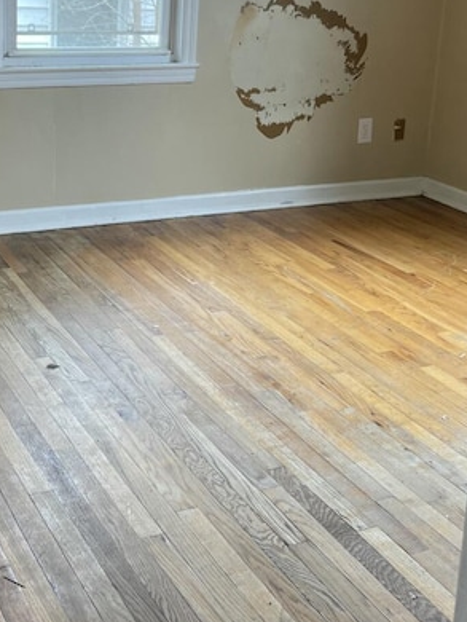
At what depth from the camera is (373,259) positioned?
4.14 meters

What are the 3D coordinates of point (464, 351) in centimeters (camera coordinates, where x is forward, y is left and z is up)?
(332, -77, -13)

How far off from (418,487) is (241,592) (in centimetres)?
64

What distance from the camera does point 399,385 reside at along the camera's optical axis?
3042 millimetres

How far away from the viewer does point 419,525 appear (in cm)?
235

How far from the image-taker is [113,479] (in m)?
2.42

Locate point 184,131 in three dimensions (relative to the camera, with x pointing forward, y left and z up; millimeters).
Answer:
(4395, 228, 830)

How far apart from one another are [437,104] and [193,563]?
346 centimetres

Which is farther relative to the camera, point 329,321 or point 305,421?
point 329,321

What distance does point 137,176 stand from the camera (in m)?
4.36

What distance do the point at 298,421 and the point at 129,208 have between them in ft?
6.25

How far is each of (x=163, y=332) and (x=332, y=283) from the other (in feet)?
2.83

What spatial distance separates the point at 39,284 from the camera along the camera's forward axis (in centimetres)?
358

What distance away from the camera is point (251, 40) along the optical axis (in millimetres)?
4379

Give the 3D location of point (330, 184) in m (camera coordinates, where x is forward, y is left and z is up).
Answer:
(4.88, -0.49, 0.65)

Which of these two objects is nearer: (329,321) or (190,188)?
(329,321)

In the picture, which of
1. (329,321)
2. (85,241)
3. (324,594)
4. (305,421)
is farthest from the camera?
(85,241)

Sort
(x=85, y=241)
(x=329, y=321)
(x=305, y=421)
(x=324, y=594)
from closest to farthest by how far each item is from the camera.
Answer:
(x=324, y=594)
(x=305, y=421)
(x=329, y=321)
(x=85, y=241)

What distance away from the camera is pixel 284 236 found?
14.3ft

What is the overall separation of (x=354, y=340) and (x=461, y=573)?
2.35 meters

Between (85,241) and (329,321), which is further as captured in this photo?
(85,241)

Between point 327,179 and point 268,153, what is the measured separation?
39 centimetres

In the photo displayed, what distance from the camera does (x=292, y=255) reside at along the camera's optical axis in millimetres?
4108
